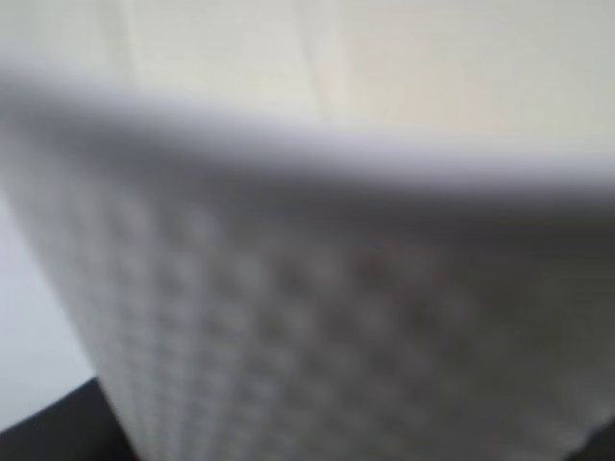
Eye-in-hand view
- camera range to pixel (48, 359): 263 millimeters.
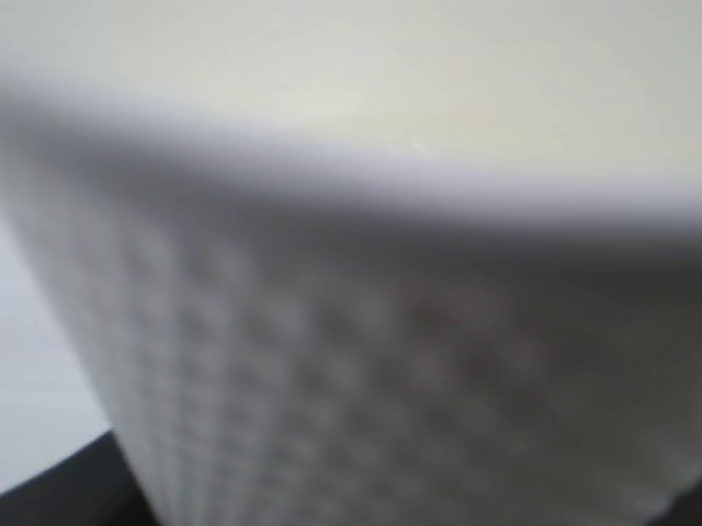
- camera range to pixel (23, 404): 254 millimeters.
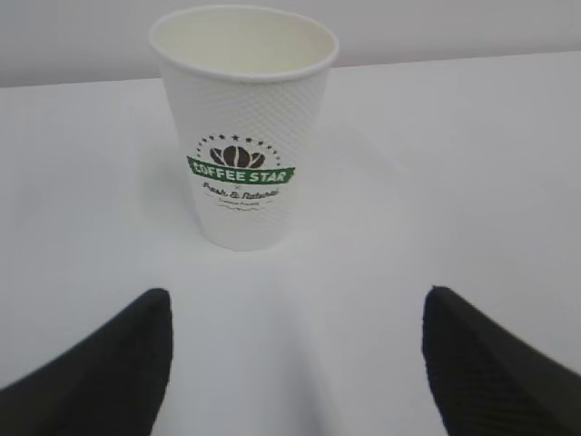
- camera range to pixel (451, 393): 95 millimeters.
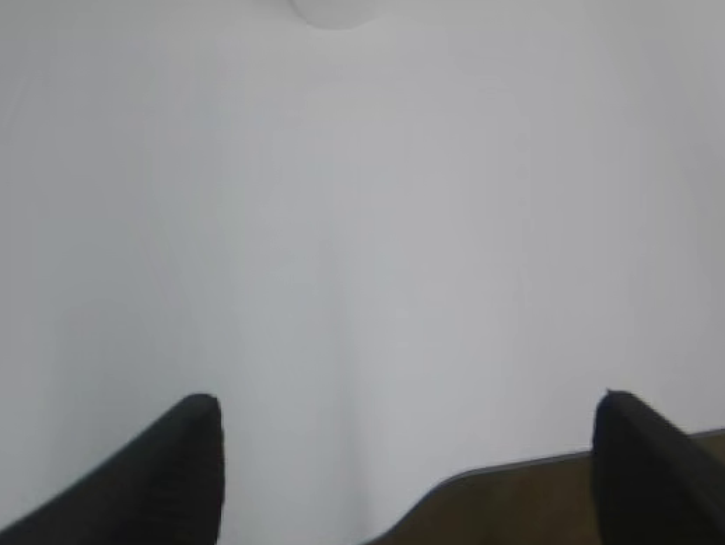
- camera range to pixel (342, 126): 411 millimeters.
